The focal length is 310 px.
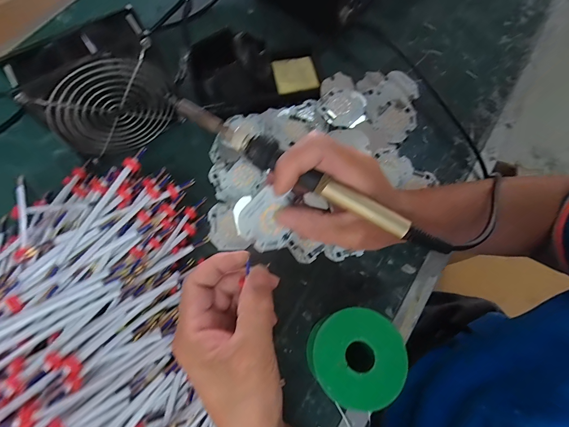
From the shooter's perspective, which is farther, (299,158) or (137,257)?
(137,257)

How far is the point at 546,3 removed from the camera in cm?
42.1

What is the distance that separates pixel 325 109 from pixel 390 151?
0.291 feet

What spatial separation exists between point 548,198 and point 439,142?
123 mm

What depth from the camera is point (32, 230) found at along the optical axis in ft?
0.942

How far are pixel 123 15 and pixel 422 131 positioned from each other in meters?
0.333

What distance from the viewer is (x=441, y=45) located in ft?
1.353

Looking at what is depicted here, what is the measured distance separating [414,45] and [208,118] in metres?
0.288

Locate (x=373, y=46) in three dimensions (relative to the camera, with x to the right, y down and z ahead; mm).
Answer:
(111, -209, 385)

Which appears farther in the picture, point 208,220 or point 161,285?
point 208,220

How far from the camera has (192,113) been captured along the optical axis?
35.1 cm

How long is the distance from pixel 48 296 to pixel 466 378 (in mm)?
349

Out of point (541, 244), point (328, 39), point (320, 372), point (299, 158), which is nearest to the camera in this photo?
point (299, 158)

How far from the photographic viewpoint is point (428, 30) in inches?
16.47

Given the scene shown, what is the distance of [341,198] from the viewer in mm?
199

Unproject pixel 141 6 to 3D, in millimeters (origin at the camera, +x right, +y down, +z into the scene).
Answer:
(-198, -286, 424)

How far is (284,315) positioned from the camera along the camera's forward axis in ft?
0.986

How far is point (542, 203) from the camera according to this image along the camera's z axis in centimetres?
28.6

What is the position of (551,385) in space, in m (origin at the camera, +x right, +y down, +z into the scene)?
(0.174, 0.112, 0.200)

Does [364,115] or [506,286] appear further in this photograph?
[506,286]

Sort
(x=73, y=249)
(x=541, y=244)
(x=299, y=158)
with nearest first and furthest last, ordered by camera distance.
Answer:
(x=299, y=158)
(x=73, y=249)
(x=541, y=244)

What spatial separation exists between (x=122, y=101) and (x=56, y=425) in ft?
0.862

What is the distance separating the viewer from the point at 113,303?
0.260 metres
